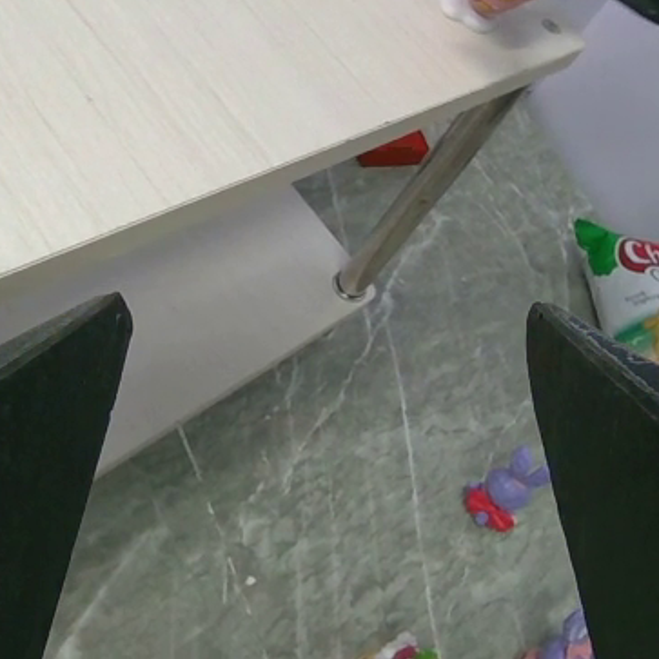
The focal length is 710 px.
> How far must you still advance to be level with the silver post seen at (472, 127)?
~9.9 inches.
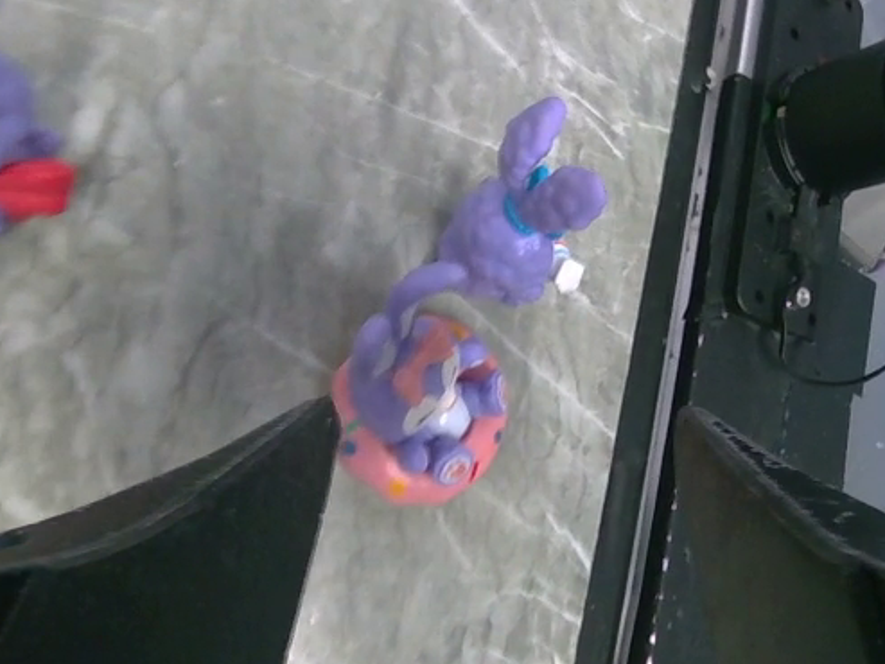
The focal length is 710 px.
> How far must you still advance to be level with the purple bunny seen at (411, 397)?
~1.1 inches.
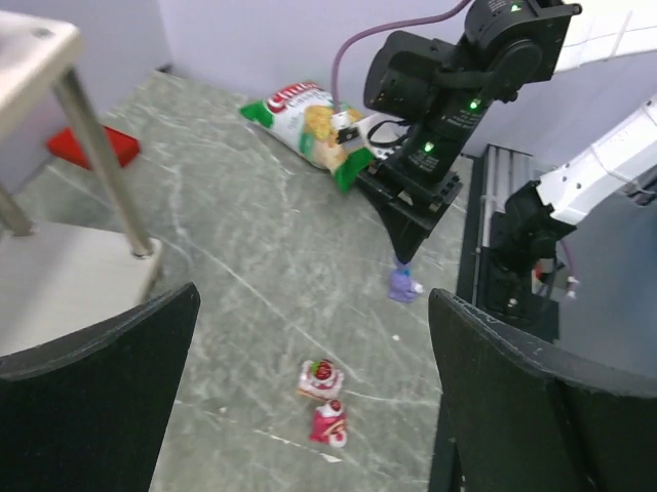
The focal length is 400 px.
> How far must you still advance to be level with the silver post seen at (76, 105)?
~8.8 inches.
